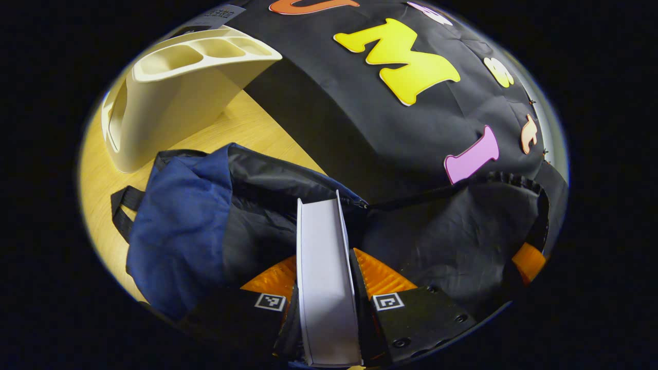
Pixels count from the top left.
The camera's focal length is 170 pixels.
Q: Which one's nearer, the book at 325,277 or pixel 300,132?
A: book at 325,277
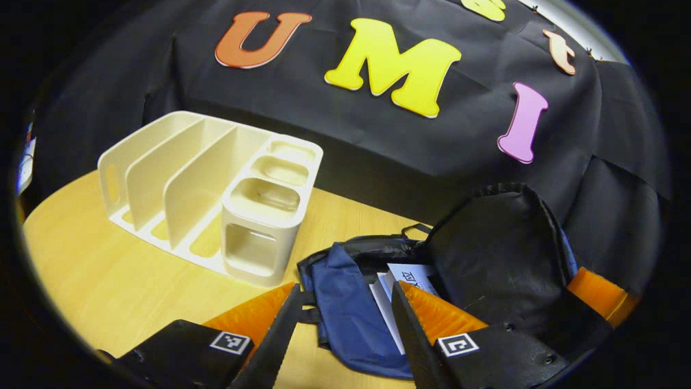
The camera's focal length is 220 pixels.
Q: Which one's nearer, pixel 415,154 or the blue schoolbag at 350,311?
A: blue schoolbag at 350,311
